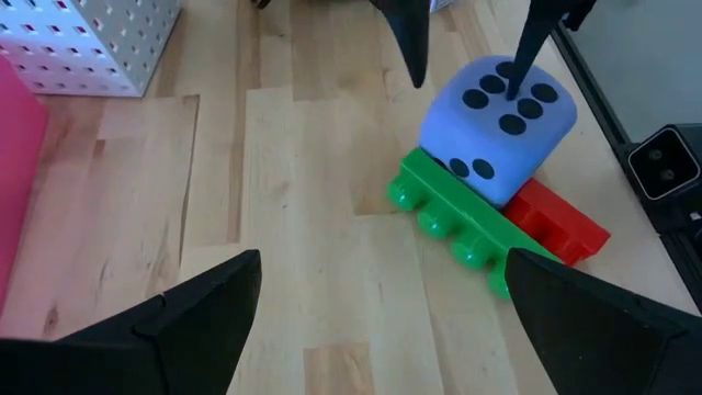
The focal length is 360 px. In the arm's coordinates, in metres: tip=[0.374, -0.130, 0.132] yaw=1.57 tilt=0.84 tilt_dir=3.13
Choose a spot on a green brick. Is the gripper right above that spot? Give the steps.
Green brick: at (452, 215)
Spot straight below the gripper: (367, 331)
Offset right in the picture ≈ 0.060 m
Offset up in the picture ≈ 0.074 m
Picture right, in the arm's axes = (cos(yaw), sin(yaw)) = (cos(1.57), sin(1.57)) = (0.001, 1.000)
Picture up, in the arm's axes = (-sin(yaw), cos(yaw)) = (-1.000, 0.001)
Move = offset right * picture right + offset up * picture up = 0.060 * (0.001, 1.000) + 0.074 * (-1.000, 0.001) = (-0.074, 0.060) m
Target = tip + move = (0.374, -0.130) + (-0.074, 0.060) = (0.300, -0.070) m
Length of the move = sqrt((-0.074)^2 + 0.060^2) = 0.095 m
Lined up (within 0.02 m)? 0.095 >= 0.02, so no
